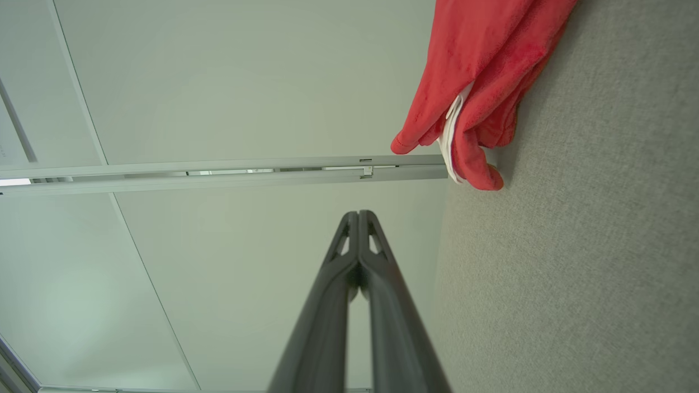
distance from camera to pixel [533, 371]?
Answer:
approximately 19.8 cm
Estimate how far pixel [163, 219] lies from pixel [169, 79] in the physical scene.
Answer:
approximately 35.1 cm
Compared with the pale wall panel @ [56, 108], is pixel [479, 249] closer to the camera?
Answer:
yes
